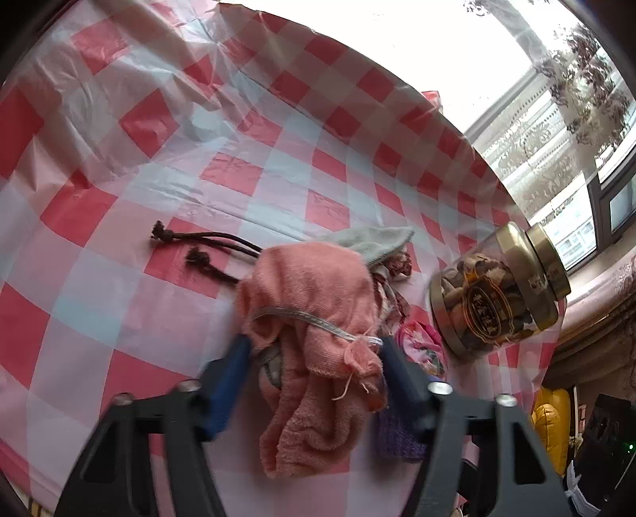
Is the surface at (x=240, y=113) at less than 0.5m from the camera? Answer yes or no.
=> Yes.
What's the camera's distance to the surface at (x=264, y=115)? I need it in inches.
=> About 11.6in.
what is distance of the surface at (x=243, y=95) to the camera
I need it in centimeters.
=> About 26.7cm.
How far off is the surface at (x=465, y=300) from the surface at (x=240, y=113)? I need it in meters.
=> About 0.359m.
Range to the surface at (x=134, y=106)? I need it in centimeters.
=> About 13.8cm.
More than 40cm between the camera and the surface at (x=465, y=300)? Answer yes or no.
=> No.
